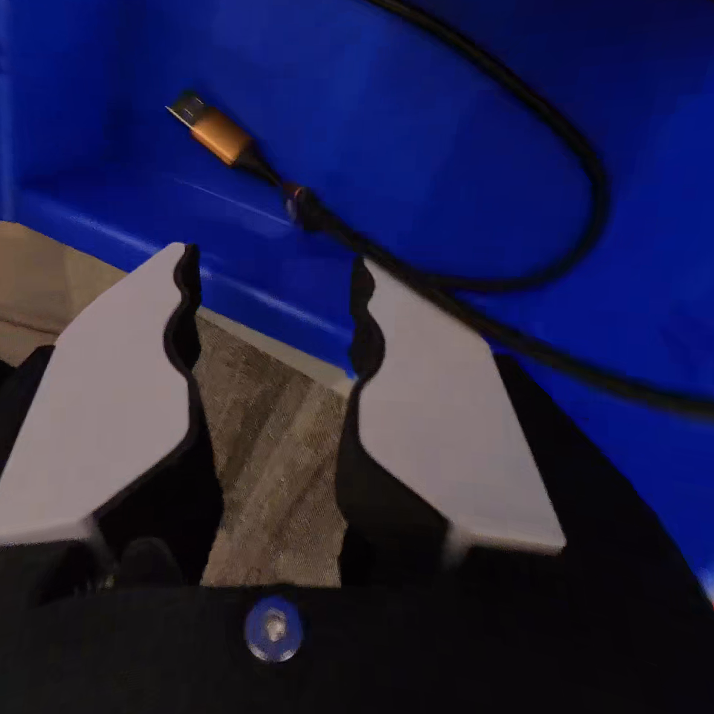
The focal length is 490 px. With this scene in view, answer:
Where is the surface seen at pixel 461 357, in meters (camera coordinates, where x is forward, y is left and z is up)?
(0.096, -0.018, 0.001)

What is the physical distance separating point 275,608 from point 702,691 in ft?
0.142

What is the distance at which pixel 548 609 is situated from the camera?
6.4 cm

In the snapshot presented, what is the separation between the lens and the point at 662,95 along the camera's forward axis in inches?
5.58

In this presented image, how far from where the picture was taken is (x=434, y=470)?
0.075m

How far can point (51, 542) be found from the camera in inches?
2.29

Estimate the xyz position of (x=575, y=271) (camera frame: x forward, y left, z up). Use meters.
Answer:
(0.168, -0.068, 0.029)

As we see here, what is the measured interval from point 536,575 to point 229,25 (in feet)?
0.569

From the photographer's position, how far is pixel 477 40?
141 millimetres

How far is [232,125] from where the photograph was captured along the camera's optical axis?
0.163 metres

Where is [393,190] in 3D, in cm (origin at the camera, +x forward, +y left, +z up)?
(17.1, -1.2, 6.0)

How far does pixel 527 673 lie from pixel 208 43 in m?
0.184

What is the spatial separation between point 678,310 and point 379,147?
96mm

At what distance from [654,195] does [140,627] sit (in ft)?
0.511

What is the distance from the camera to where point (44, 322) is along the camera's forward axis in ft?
1.028

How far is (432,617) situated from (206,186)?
6.78 inches

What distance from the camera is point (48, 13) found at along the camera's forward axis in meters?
0.125

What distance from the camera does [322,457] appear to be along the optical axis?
1270 millimetres
